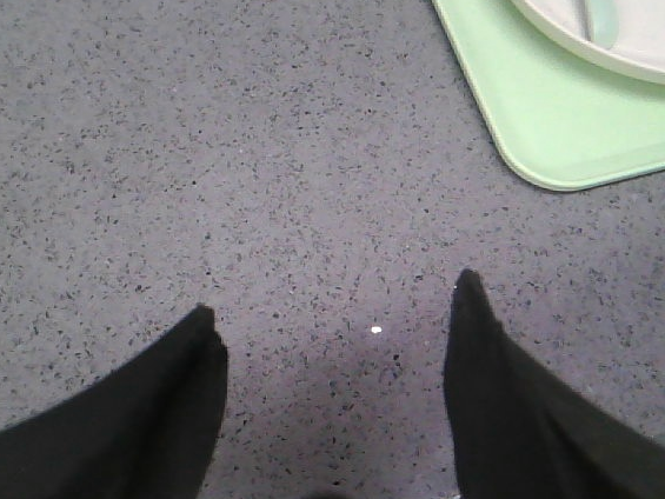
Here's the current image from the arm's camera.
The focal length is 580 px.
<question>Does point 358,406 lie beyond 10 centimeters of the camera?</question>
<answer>Yes.</answer>
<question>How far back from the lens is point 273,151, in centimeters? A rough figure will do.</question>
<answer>31 centimeters.</answer>
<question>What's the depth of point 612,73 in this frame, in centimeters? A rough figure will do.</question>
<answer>33 centimeters.</answer>
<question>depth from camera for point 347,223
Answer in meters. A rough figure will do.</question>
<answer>0.30 meters.</answer>
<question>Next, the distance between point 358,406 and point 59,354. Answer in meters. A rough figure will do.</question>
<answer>0.14 meters.</answer>
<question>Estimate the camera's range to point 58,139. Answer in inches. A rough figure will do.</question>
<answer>12 inches.</answer>
